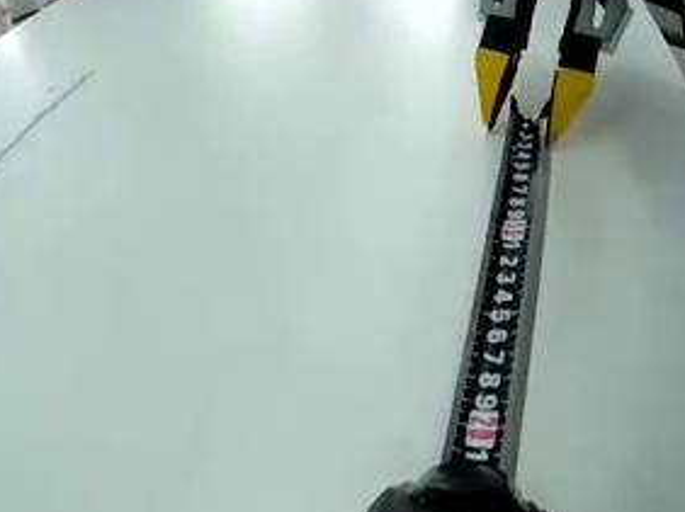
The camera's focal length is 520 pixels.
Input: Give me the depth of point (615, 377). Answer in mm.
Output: 182 mm
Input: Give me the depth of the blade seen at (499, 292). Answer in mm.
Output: 213 mm
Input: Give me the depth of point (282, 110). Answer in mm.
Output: 358 mm
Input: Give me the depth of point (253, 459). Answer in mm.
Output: 181 mm
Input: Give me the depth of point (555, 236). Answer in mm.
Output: 241 mm
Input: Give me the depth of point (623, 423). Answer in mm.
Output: 168 mm
